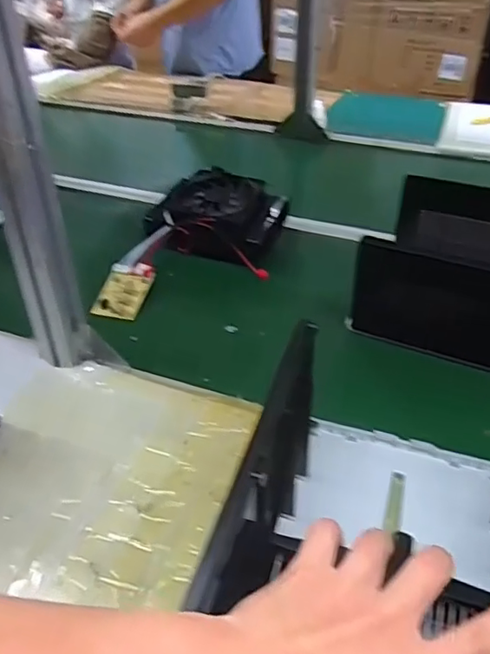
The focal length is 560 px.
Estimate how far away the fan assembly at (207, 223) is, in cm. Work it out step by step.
Opposite edges: (163, 198), (279, 234)
Actual size ≈ 18.6 cm
Size in the image = √((279 - 163)² + (234 - 198)²) = 121 px
Distance from the camera = focal length · actual size / size in the image = 560 · 18.6 / 121 = 86.1 cm
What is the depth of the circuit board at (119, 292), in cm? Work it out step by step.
Opposite edges: (141, 263), (113, 318)
Actual size ≈ 8.3 cm
Size in the image = √((141 - 113)² + (318 - 263)²) = 62 px
Distance from the camera = focal length · actual size / size in the image = 560 · 8.3 / 62 = 75.0 cm
